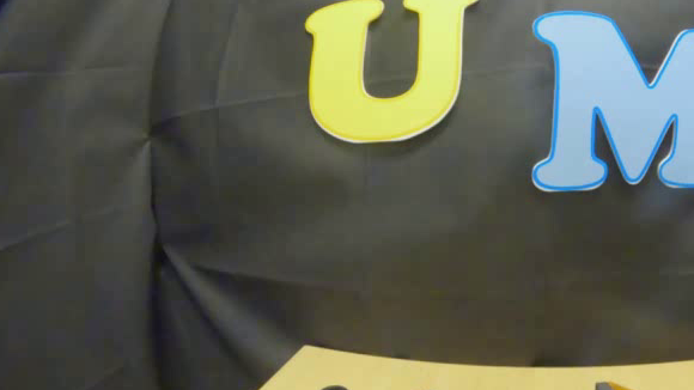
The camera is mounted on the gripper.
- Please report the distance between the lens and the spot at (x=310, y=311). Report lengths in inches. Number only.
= 29.8
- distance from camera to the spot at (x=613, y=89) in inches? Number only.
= 18.6
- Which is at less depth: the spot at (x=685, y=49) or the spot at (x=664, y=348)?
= spot at (x=685, y=49)
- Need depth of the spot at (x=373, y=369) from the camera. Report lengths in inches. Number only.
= 27.2
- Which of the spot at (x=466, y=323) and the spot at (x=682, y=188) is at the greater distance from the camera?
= spot at (x=466, y=323)
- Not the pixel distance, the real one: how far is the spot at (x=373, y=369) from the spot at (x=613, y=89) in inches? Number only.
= 28.6
